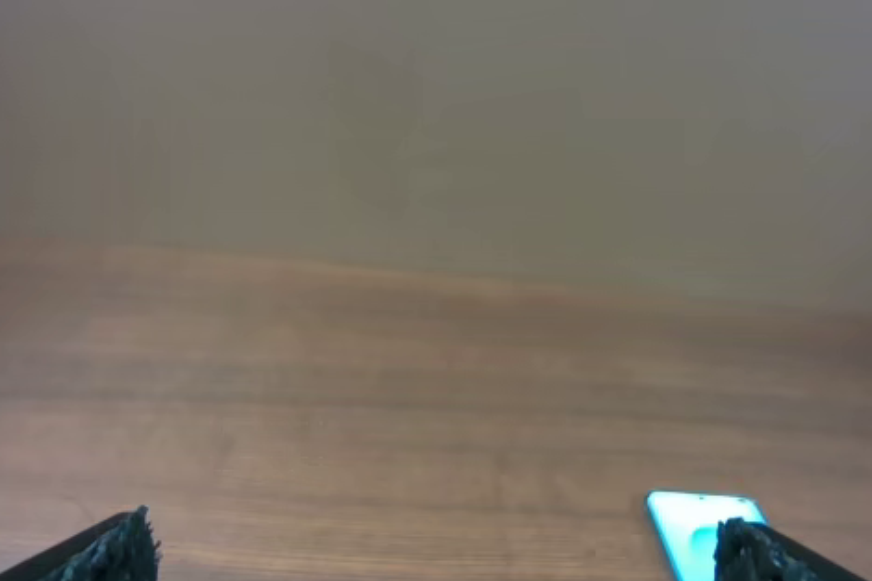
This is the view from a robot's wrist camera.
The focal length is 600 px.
Left or right of the claw is the phone at column 689, row 513?
(1) right
(2) left
1
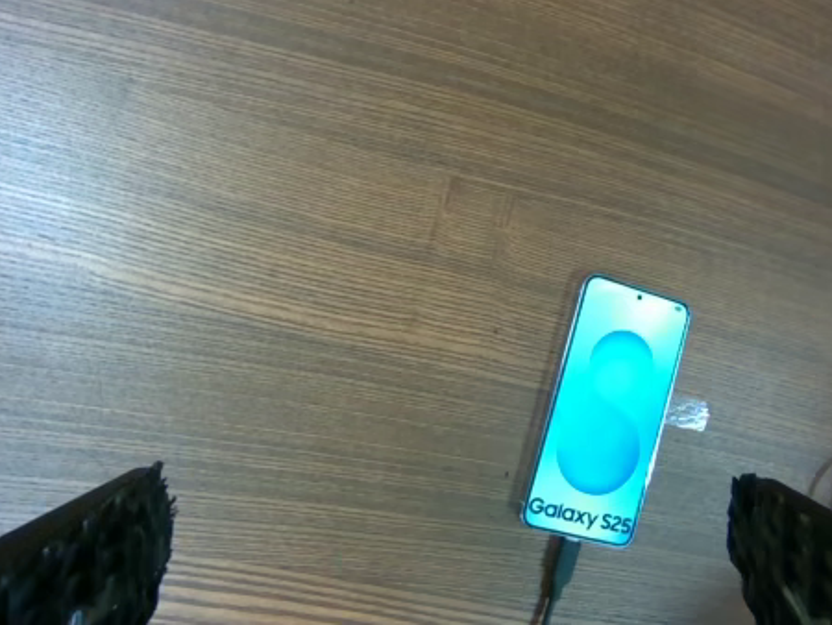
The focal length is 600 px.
Left or right of the claw is the phone at column 627, row 335?
(1) right
(2) left
1
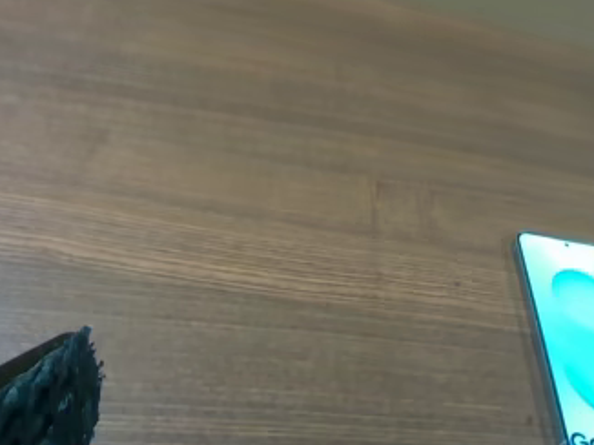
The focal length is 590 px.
Left or right of the claw is the phone at column 593, row 332?
(1) left
(2) right
2
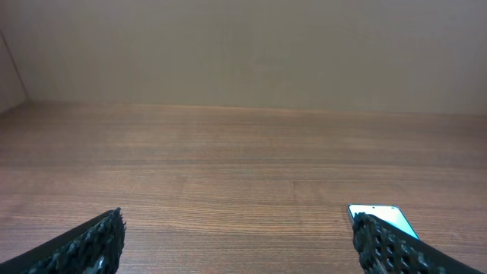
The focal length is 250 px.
Left or right of the claw is the phone at column 388, row 212?
(1) left
(2) right
2
